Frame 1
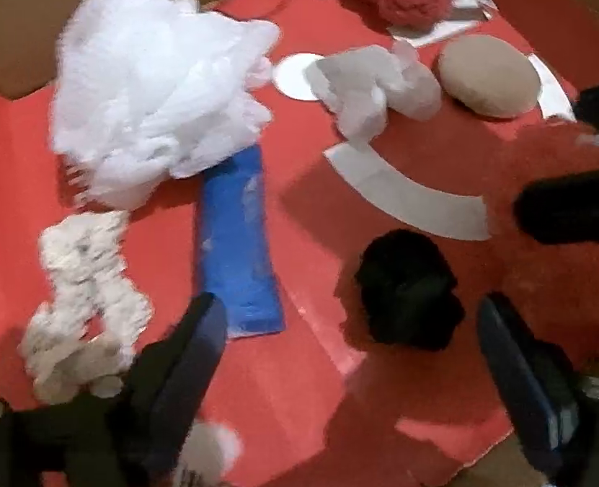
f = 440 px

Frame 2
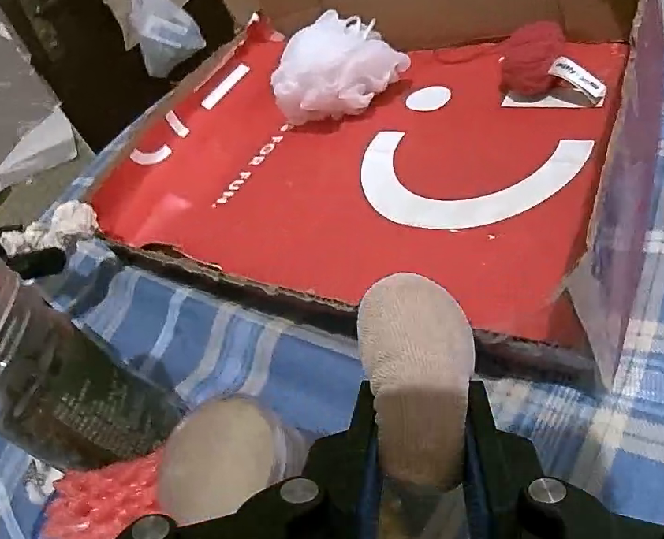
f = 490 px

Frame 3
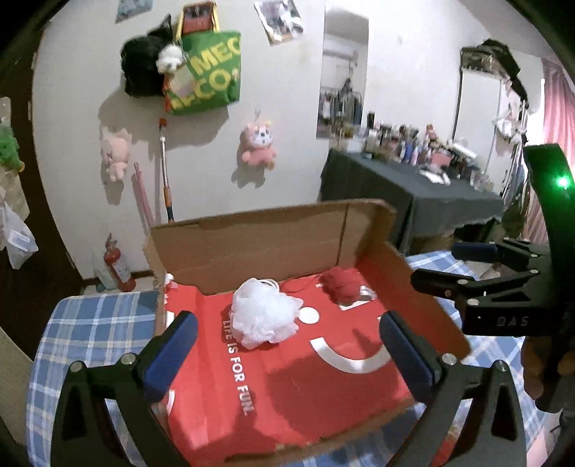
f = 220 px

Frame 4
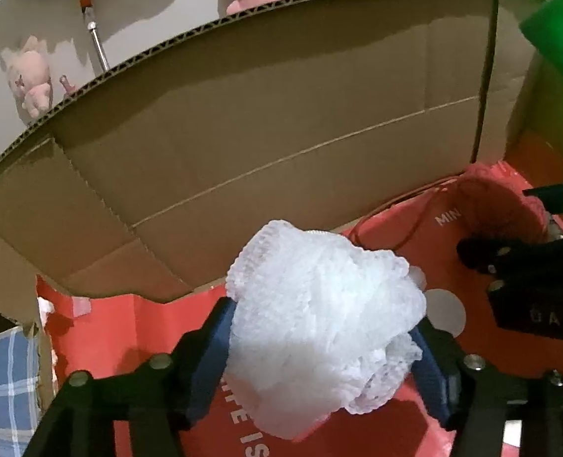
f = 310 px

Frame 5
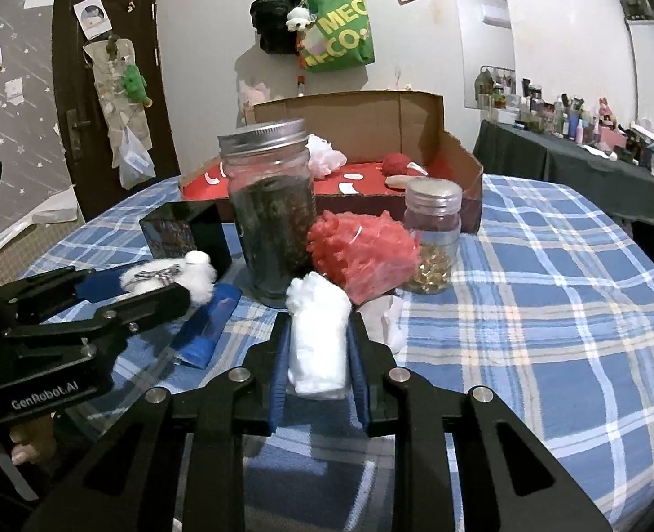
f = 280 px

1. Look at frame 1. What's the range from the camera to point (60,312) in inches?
5.7 inches.
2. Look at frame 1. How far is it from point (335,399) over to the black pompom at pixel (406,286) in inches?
2.0 inches.
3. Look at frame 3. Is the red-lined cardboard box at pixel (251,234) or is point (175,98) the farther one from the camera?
Point (175,98).
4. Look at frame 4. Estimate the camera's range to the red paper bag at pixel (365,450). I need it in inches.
4.4 inches.
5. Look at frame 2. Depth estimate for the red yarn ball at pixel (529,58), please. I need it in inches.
10.0 inches.
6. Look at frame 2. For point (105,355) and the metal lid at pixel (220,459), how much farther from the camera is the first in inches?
3.1 inches.
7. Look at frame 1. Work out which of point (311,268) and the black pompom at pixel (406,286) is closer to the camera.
The black pompom at pixel (406,286).
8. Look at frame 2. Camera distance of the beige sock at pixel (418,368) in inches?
3.9 inches.
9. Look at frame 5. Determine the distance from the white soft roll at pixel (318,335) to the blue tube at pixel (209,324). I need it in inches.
4.2 inches.
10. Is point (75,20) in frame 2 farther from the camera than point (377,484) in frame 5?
Yep.
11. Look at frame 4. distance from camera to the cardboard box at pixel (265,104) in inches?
4.5 inches.
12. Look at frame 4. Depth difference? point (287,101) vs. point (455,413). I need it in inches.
2.3 inches.
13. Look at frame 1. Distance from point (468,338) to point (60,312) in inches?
6.0 inches.
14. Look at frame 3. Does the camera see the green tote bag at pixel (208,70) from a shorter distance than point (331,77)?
Yep.
